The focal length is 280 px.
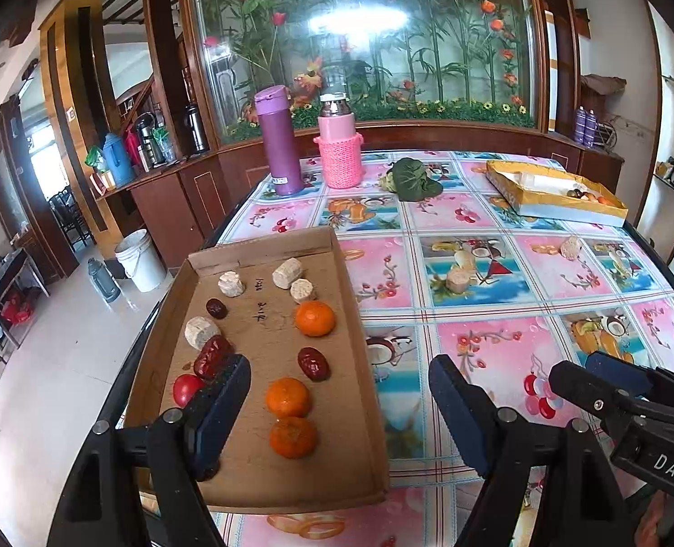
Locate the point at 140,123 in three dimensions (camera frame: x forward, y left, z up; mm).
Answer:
(1261, 1269, 980)

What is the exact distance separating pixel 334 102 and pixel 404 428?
1.635 feet

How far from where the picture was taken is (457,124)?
1.136 m

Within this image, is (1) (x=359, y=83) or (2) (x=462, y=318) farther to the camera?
(1) (x=359, y=83)

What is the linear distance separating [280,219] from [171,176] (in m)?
1.201

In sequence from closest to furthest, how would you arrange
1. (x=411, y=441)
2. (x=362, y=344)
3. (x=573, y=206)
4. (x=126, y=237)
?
(x=411, y=441), (x=362, y=344), (x=573, y=206), (x=126, y=237)

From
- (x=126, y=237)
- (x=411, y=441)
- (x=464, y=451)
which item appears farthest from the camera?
(x=126, y=237)

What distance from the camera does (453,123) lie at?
114.6 centimetres

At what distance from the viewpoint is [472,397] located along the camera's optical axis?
78mm

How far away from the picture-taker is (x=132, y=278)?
1.585 m

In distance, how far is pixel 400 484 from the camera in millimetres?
146

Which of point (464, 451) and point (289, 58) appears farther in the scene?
point (289, 58)

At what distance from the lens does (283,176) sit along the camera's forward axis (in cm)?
52.7

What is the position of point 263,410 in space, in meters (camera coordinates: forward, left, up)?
(0.201, 0.060, -0.111)

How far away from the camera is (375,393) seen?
169 mm

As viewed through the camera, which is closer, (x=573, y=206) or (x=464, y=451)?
(x=464, y=451)

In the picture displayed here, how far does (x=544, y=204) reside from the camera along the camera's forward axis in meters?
0.355

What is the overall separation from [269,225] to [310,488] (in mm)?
393

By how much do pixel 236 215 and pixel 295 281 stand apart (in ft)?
0.894

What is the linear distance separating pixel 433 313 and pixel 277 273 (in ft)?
0.566

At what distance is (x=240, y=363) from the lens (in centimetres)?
10.2

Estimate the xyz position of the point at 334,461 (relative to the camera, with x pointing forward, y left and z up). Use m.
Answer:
(0.165, 0.002, -0.134)

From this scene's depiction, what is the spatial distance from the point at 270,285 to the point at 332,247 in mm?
94
